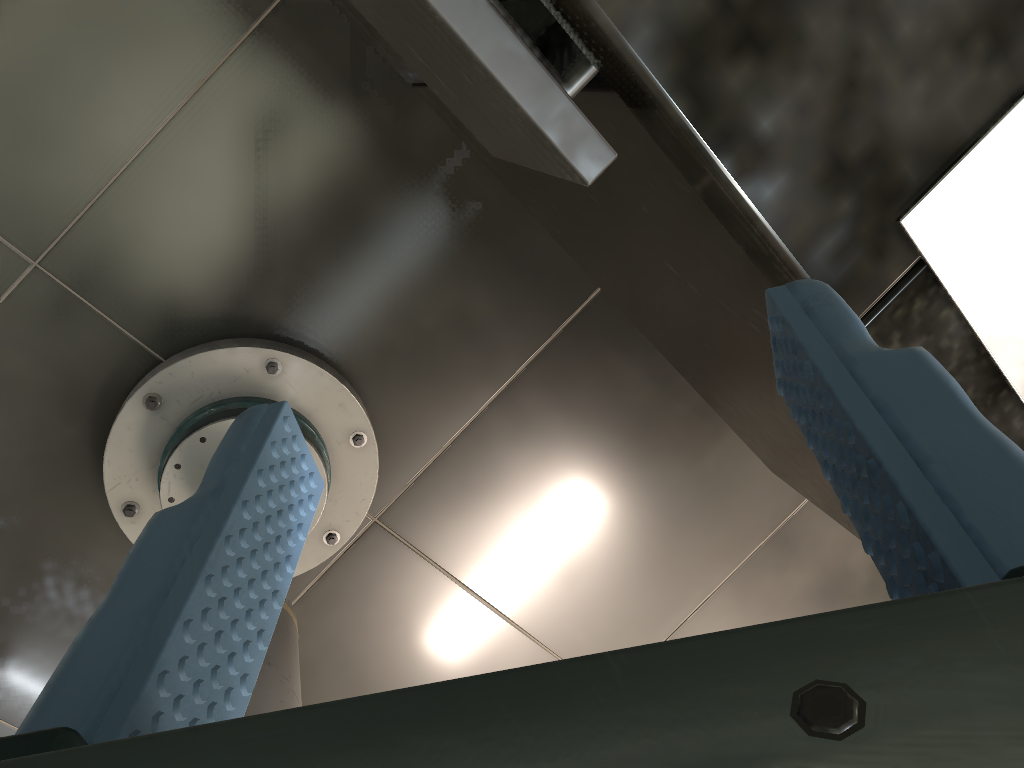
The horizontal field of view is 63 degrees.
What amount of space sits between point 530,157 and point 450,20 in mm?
95

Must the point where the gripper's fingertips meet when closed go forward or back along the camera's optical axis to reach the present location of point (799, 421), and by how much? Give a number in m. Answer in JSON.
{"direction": "back", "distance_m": 0.019}

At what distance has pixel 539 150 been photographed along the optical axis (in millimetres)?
367

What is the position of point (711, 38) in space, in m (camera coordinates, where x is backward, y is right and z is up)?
(-0.298, 0.070, 0.122)

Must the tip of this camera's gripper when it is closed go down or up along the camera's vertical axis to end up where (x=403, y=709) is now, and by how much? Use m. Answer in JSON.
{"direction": "down", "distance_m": 0.024}

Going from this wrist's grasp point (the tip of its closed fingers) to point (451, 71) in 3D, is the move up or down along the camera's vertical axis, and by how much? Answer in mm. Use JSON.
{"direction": "up", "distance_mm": 142}

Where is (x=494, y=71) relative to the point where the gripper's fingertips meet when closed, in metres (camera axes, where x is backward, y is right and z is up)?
(-0.172, -0.010, 0.122)

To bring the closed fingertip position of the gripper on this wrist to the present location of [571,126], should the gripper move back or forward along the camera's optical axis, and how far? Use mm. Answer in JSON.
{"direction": "forward", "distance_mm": 187}

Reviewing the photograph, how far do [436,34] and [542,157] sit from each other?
69 millimetres

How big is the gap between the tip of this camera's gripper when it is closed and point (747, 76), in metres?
0.208

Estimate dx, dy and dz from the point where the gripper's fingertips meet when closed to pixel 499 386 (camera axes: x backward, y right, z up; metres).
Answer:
(-1.177, -0.023, -0.002)

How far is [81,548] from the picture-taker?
1.236 metres

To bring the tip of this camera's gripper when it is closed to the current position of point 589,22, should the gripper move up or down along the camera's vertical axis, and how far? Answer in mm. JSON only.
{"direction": "up", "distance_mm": 127}

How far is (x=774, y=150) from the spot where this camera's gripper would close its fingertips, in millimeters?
211

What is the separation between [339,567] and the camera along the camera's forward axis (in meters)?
1.358

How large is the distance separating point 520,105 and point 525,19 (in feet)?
0.484

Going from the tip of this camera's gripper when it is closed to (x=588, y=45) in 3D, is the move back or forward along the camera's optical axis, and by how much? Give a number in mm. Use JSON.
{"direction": "forward", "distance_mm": 159}

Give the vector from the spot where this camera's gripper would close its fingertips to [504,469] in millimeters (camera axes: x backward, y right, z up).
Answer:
(-1229, -16, -138)

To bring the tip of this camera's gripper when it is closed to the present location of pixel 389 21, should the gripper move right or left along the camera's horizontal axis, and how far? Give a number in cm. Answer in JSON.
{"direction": "left", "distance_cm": 6.2}

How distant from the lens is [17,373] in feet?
3.725
